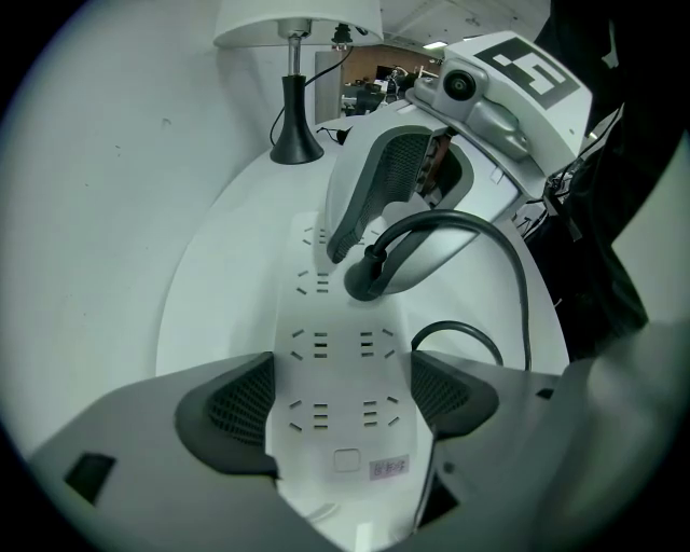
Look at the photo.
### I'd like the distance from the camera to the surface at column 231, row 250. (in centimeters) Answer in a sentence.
From the lens, the surface at column 231, row 250 is about 14.7 cm away.

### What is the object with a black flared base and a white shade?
a table lamp

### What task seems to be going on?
Two grippers seem to be handling a black plug at a white power strip.

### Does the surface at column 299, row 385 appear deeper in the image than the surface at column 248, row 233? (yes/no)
no

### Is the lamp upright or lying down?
upright

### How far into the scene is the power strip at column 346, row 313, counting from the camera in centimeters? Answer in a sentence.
The picture puts the power strip at column 346, row 313 at a depth of 9.5 cm.

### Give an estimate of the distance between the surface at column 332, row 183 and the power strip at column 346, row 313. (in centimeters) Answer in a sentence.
The distance separating the surface at column 332, row 183 and the power strip at column 346, row 313 is roughly 7.2 cm.

